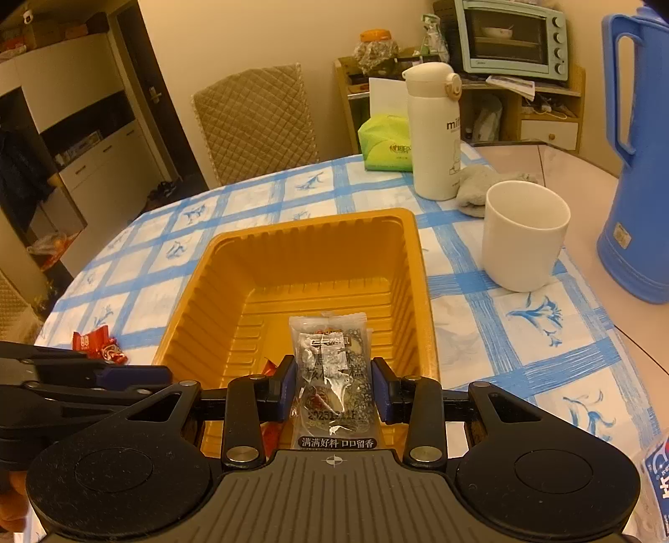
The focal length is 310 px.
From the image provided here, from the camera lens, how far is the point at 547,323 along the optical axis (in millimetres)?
241

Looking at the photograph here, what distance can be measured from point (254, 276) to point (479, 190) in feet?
0.988

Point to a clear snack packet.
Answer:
(333, 368)

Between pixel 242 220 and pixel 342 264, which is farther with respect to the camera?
pixel 242 220

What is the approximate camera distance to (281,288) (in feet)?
1.127

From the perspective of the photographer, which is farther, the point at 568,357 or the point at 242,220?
the point at 242,220

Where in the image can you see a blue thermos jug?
(640, 167)

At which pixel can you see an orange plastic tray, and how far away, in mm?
(418, 259), 239 mm

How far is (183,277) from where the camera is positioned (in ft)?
1.329

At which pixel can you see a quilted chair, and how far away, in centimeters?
(255, 121), 103.1 centimeters

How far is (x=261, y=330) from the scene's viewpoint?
30.9cm

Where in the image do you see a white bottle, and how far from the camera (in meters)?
[433,130], 0.338 meters

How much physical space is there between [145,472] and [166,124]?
11.383 feet

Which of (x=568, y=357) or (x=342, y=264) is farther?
(x=342, y=264)

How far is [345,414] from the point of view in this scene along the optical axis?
126mm

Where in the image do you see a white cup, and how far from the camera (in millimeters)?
(523, 234), 221 millimeters

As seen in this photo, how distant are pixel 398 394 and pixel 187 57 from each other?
58.75 inches

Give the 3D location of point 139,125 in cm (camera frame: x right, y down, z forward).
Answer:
(-192.4, -161.6, 234.6)

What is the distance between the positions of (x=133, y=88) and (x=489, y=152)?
322.8 cm

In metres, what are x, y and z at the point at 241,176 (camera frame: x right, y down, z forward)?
(-0.371, -0.452, 1.162)

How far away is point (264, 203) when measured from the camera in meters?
0.502

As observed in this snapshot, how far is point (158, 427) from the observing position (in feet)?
0.197

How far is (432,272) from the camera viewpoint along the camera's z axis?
1.037ft
